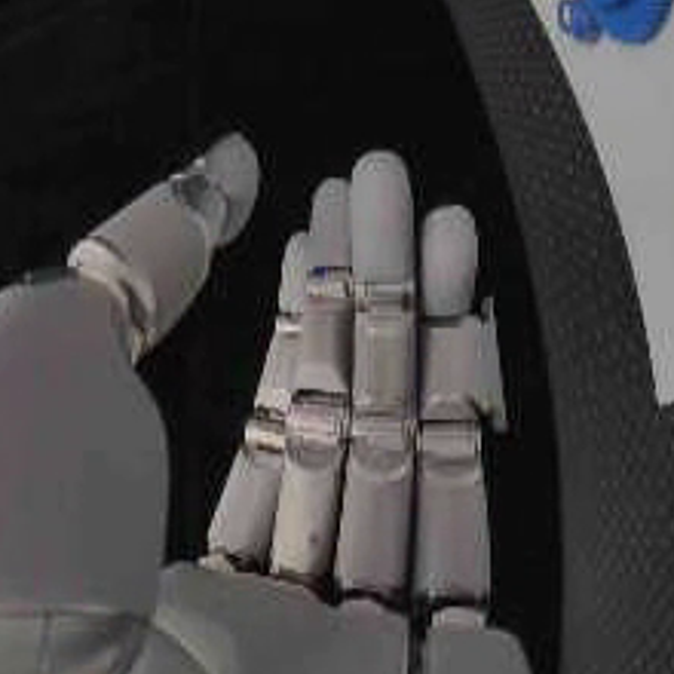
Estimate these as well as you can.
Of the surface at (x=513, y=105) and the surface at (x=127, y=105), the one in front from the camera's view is the surface at (x=513, y=105).
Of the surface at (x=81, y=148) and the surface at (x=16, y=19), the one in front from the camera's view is the surface at (x=81, y=148).
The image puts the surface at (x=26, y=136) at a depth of 73cm.
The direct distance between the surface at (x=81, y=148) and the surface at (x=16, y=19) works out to 58cm.
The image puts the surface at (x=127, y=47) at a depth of 75cm.
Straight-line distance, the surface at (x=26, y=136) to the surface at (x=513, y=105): 97cm.
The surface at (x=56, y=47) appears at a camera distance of 78cm.
